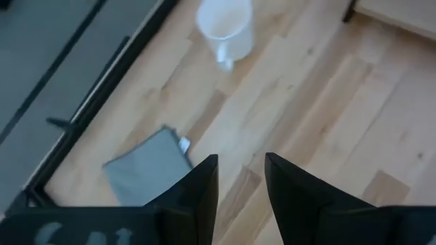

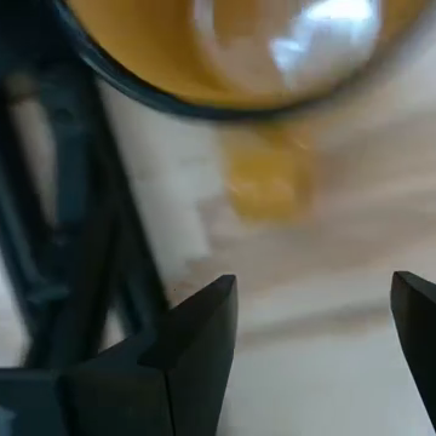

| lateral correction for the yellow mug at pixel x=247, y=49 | Left |
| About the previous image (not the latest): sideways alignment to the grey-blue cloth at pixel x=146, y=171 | 146 mm left |
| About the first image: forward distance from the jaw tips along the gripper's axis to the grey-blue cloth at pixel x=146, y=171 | 254 mm |
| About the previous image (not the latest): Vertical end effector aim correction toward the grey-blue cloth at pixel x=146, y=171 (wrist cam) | Down |
